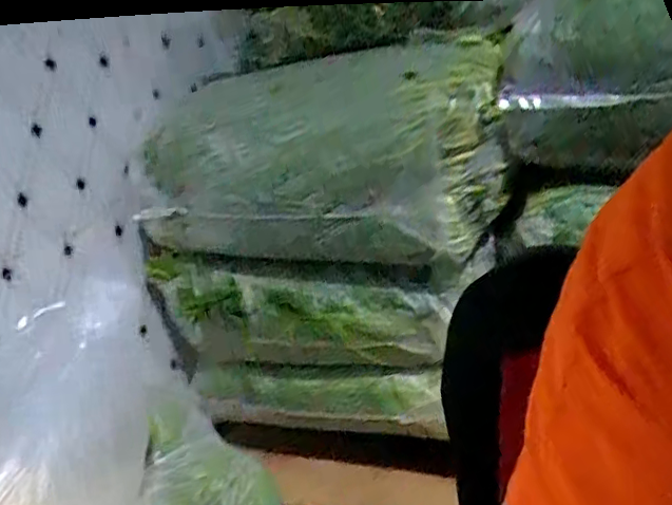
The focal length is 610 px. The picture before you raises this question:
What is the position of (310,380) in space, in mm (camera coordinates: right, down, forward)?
(-42, 215, 1019)

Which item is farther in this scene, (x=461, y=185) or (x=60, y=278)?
(x=60, y=278)

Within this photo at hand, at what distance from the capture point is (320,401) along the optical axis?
3.313 feet

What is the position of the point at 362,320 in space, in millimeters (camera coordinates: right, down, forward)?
(38, 98, 877)

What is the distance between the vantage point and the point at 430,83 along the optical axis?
27.46 inches

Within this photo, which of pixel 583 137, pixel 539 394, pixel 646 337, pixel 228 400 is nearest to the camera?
pixel 646 337

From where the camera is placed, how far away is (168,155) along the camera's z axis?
3.070ft

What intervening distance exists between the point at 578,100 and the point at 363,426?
1.996 ft

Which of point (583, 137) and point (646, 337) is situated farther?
point (583, 137)

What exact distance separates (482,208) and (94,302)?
0.689m

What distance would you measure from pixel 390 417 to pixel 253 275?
12.38 inches

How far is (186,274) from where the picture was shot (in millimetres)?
991

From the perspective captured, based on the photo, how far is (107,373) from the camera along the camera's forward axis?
1.189 m

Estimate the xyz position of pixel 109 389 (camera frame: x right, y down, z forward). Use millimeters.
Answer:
(-454, 273, 1218)

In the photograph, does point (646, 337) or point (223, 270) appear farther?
point (223, 270)

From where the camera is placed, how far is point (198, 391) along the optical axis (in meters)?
1.150

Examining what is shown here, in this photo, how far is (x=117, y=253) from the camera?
1049mm

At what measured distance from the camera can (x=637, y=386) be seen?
0.184 meters

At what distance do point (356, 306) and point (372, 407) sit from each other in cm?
20.7

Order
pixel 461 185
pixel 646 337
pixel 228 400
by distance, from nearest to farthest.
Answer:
1. pixel 646 337
2. pixel 461 185
3. pixel 228 400

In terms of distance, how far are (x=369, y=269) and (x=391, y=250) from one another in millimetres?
47

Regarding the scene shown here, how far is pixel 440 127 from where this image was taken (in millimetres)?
705

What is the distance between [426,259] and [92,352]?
0.701 meters
